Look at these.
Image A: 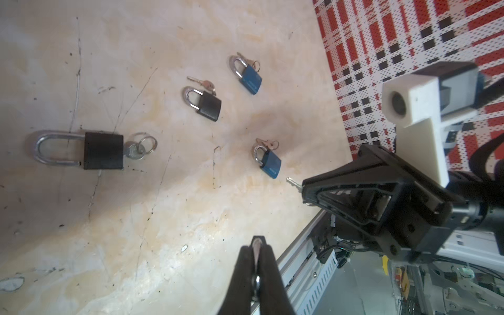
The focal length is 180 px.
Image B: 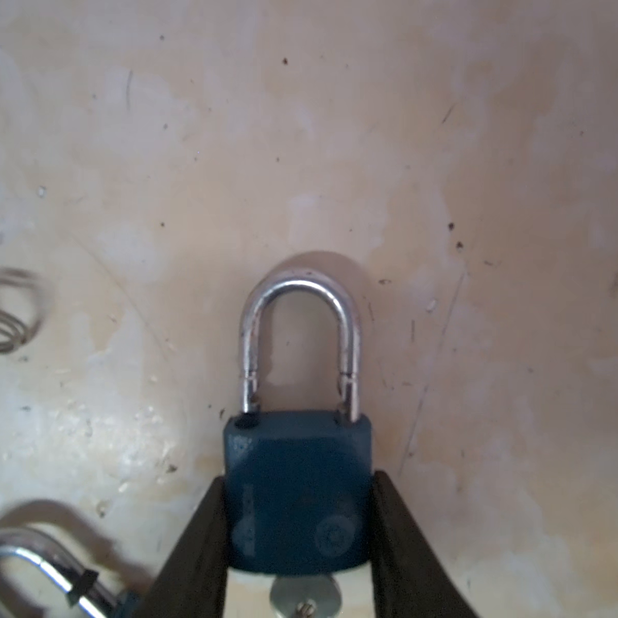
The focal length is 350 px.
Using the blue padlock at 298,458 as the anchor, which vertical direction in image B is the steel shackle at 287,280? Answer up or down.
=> up
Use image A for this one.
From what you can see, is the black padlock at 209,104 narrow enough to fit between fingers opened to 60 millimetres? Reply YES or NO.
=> YES.
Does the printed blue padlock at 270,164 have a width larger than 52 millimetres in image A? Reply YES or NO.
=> NO.
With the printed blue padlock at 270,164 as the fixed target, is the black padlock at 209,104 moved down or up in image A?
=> down
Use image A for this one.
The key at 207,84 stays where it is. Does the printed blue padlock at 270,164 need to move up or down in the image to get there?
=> up
